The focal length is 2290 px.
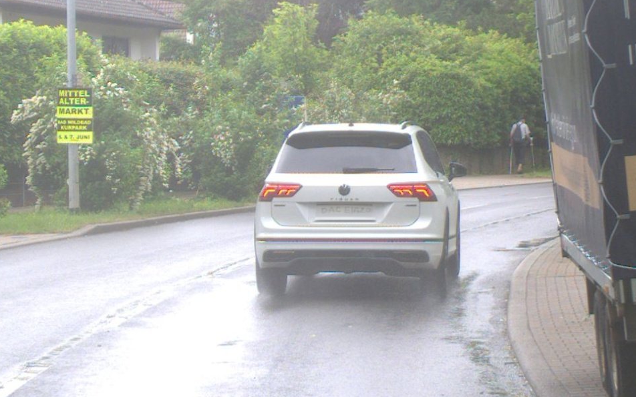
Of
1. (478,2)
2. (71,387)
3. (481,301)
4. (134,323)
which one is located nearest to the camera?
(71,387)

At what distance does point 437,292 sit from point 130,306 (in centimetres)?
270

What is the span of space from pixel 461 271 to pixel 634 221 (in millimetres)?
12931

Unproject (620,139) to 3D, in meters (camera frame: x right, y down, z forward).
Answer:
(1.43, -0.28, 10.89)

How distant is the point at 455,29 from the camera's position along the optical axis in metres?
67.5

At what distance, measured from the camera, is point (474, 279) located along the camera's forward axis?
942 inches

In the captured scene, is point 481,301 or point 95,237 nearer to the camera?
point 481,301

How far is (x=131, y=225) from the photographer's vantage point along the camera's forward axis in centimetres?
3372

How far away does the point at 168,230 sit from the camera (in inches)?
1335

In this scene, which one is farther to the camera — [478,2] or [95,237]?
[478,2]

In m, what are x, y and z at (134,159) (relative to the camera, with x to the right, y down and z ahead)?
(-2.95, -0.62, 36.78)

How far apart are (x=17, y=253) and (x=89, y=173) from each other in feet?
31.3

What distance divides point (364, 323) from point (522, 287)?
15.2ft

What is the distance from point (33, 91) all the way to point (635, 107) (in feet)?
102

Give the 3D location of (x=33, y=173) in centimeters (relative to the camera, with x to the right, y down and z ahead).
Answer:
(-526, -47, 4221)

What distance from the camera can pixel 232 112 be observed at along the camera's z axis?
161 feet

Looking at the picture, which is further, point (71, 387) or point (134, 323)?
point (134, 323)

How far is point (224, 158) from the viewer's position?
43145 millimetres

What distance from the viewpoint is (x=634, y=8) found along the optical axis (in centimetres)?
1092

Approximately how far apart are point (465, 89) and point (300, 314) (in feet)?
145

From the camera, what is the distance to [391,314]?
19.9 meters

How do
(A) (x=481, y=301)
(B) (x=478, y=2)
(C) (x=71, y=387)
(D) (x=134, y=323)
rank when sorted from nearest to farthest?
(C) (x=71, y=387) → (D) (x=134, y=323) → (A) (x=481, y=301) → (B) (x=478, y=2)

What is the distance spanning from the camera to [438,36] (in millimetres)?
65645
